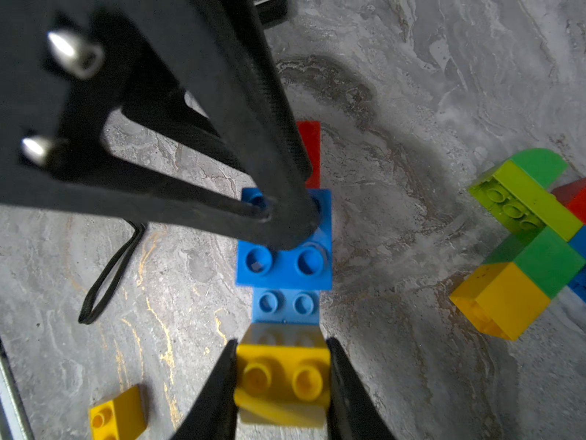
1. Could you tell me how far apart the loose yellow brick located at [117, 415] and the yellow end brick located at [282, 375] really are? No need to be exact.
Approximately 17 cm.
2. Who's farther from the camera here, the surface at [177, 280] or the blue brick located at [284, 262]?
The surface at [177, 280].
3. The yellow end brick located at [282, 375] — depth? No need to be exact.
Approximately 8 cm.
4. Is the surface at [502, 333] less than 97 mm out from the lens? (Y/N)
N.
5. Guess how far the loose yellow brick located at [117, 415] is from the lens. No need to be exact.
Approximately 17 cm.
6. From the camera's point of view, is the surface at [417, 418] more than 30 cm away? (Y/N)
N.
